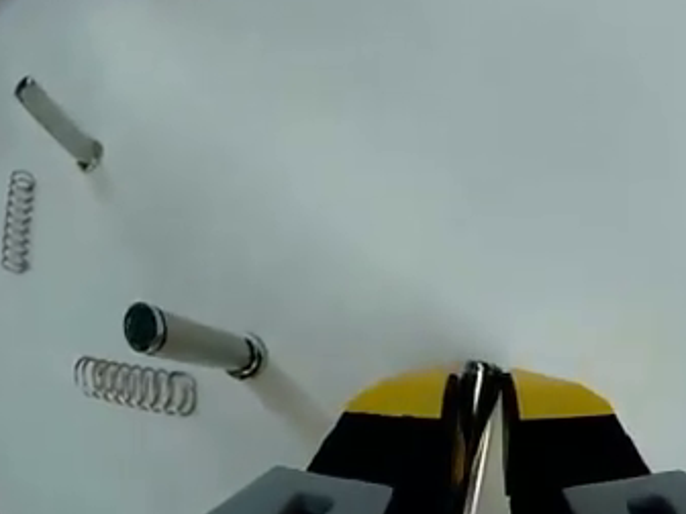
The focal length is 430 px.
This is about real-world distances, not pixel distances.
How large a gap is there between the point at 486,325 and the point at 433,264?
2.7 centimetres

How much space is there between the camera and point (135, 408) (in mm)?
148

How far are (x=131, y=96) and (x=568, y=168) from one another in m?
0.21

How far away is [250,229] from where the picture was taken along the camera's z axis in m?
0.16

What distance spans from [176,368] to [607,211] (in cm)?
16.6

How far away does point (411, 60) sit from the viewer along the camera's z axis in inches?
6.74

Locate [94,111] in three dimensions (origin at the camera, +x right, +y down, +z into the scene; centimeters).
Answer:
(-14.4, -7.0, 20.5)

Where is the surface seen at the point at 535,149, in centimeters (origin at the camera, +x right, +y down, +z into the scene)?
(7.1, -3.9, 14.6)

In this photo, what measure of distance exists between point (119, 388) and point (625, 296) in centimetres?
18.9

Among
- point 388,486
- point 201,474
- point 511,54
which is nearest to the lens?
point 388,486

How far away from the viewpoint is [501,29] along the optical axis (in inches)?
6.62

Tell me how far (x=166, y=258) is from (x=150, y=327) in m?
0.08

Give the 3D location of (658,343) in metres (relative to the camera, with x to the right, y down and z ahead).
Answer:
(0.100, 0.034, 0.115)

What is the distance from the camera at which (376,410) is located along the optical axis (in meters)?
0.09

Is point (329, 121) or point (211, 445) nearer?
point (211, 445)

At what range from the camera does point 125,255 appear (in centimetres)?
16.9

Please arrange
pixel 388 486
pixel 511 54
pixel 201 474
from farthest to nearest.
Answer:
pixel 511 54
pixel 201 474
pixel 388 486

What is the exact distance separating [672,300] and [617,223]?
0.115 ft

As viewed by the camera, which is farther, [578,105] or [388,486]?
[578,105]

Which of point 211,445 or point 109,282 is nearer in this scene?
point 211,445

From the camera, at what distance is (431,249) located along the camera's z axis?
14.3 cm

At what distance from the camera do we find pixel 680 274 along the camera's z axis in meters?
0.12

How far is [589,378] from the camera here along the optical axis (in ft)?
0.39
